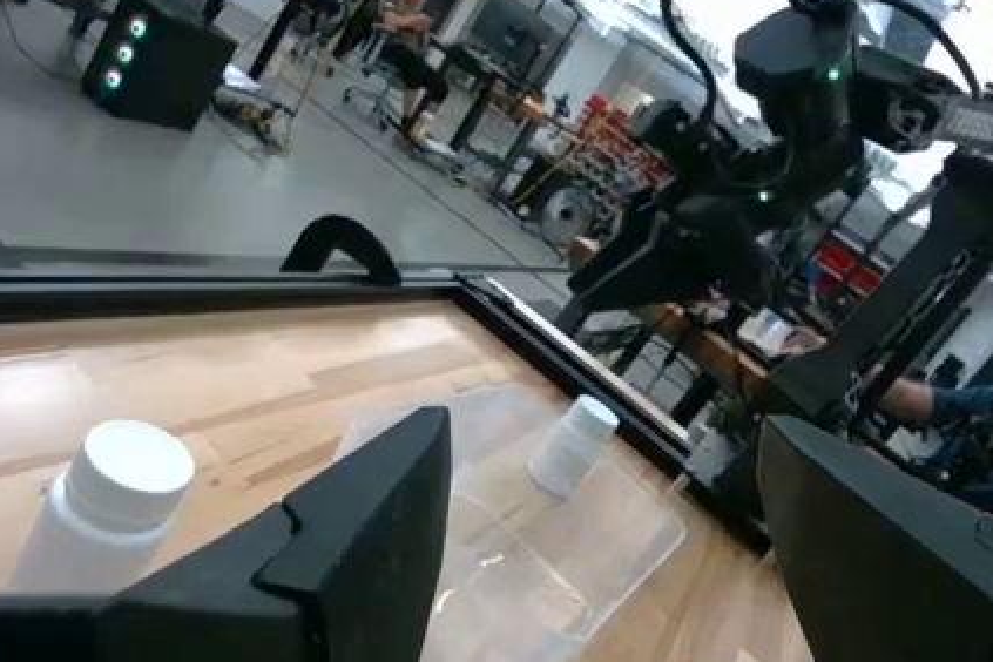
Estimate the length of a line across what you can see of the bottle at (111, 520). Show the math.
Actual size: about 3.9 cm
Endpoints: (47, 491), (160, 542)
Apparent size = sqrt((160 - 47)^2 + (542 - 491)^2) = 124 px
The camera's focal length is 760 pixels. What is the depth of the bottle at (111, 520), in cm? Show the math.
Distance = focal length * actual size / apparent size = 760 * 3.9 / 124 = 23.9 cm
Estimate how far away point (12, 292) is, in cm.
38.3
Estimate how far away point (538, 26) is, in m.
4.63
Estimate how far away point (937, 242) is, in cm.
69.9
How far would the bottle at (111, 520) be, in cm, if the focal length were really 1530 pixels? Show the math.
Distance = focal length * actual size / apparent size = 1530 * 3.9 / 124 = 48.1 cm
